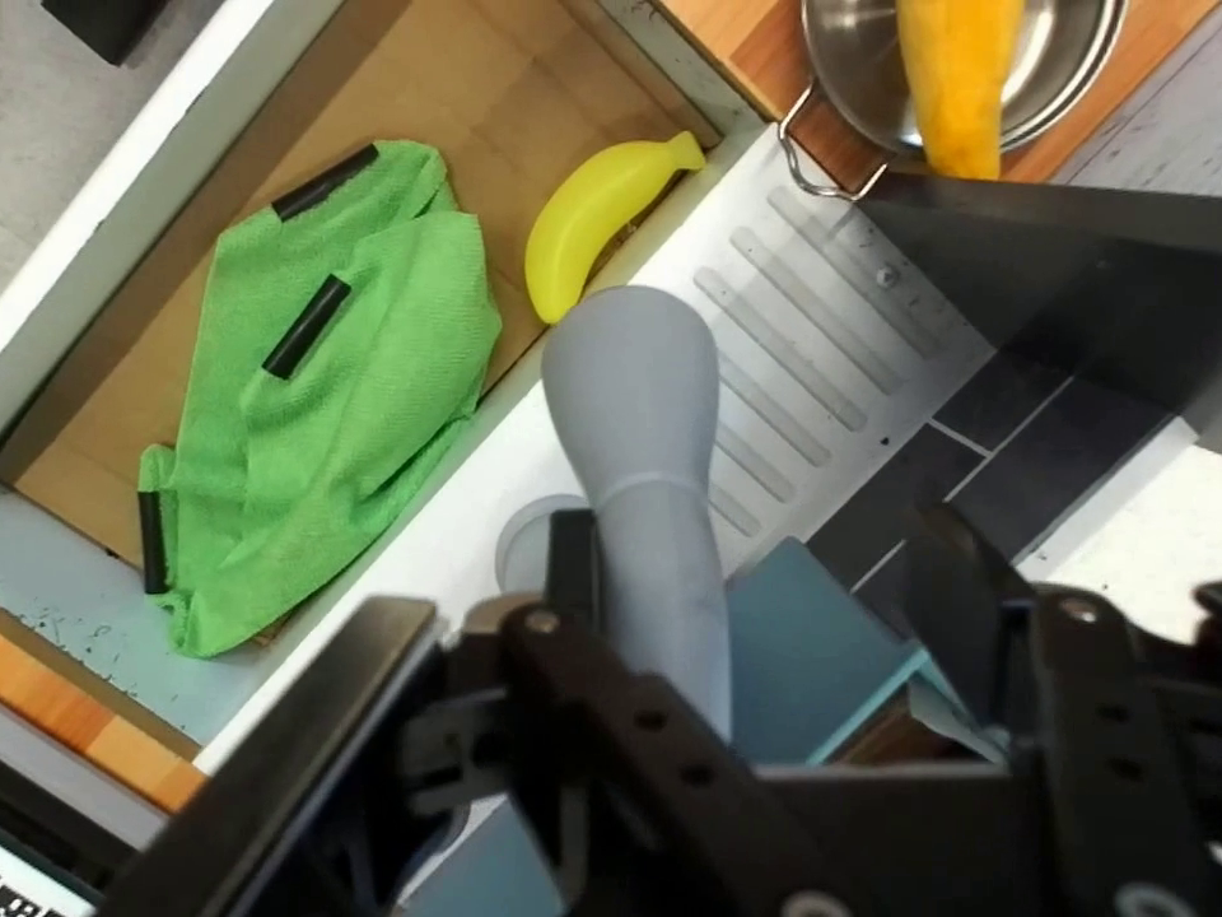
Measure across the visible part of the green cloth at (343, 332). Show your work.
Physical size: about 23.6 cm
Endpoints: (234, 646), (409, 143)
Size in pixels = sqrt((409 - 234)^2 + (646 - 143)^2) = 533 px
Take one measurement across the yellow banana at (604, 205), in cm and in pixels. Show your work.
Physical size: about 8.4 cm
Endpoints: (527, 289), (662, 143)
Size in pixels = sqrt((662 - 527)^2 + (289 - 143)^2) = 199 px
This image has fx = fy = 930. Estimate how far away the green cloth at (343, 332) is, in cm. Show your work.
Depth = focal length * physical size / size in pixels = 930 * 23.6 / 533 = 41.2 cm
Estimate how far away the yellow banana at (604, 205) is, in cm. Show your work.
Depth = focal length * physical size / size in pixels = 930 * 8.4 / 199 = 39.3 cm
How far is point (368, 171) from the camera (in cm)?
39.1
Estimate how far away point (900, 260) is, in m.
0.334
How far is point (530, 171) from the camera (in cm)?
40.8
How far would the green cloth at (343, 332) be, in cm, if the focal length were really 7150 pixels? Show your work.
Depth = focal length * physical size / size in pixels = 7150 * 23.6 / 533 = 316.6 cm
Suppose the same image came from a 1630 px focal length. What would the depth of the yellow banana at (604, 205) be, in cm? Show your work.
Depth = focal length * physical size / size in pixels = 1630 * 8.4 / 199 = 68.8 cm
